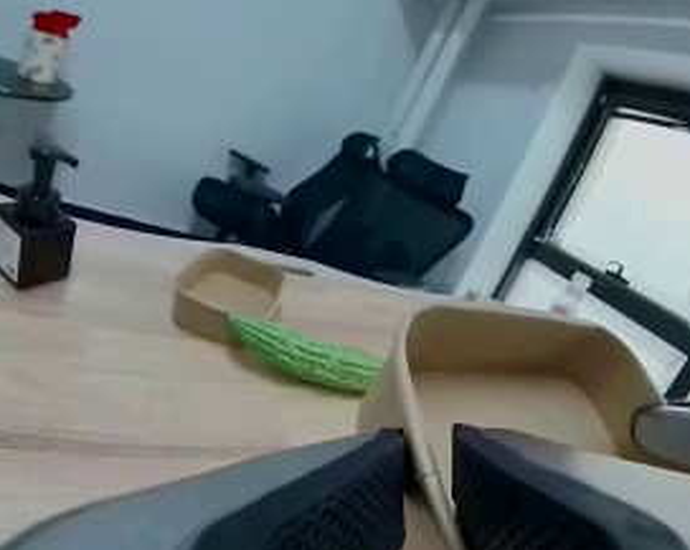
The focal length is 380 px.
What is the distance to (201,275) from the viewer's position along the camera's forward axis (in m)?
0.513

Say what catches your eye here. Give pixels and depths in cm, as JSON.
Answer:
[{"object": "container", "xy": [516, 381], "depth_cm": 17.4}]

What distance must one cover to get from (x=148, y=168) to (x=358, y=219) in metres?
1.173

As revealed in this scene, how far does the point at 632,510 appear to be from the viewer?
0.184 ft

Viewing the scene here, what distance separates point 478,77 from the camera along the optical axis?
177.7 centimetres

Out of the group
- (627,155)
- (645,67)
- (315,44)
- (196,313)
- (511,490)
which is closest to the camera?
(511,490)

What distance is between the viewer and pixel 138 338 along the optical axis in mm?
373

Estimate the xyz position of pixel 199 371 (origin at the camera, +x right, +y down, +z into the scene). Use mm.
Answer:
(-143, 95, 372)

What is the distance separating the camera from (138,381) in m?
0.326

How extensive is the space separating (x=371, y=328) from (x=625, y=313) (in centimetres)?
119.1

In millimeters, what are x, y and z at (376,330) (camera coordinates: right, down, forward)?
(49, 90, 611)

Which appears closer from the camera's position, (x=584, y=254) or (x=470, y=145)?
(x=584, y=254)

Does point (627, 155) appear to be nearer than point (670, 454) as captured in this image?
No

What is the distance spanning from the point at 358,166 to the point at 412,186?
430mm

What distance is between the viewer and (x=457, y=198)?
1.342 m

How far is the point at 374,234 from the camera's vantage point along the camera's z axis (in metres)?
1.395

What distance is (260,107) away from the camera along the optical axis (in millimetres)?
1910

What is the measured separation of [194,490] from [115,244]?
521 millimetres
